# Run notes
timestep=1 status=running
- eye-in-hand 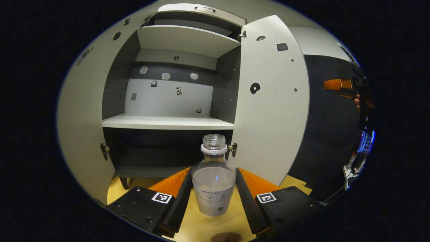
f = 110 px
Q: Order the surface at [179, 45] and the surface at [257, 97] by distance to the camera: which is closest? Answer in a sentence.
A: The nearer one is the surface at [257, 97].
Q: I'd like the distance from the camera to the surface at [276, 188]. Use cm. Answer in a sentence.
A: I'd say 7.6 centimetres.
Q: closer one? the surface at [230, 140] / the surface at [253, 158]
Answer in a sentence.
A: The surface at [253, 158] is in front.
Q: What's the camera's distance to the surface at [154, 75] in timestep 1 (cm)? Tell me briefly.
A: About 43.7 centimetres.
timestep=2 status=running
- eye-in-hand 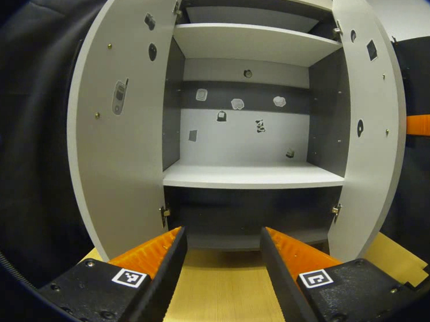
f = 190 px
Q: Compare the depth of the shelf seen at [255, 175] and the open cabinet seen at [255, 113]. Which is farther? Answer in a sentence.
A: The open cabinet is the farther one.
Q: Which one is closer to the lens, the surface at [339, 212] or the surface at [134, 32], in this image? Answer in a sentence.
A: It's the surface at [134, 32].
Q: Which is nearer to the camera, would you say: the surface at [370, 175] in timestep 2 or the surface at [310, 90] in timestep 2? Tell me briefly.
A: The surface at [370, 175] in timestep 2, I think.
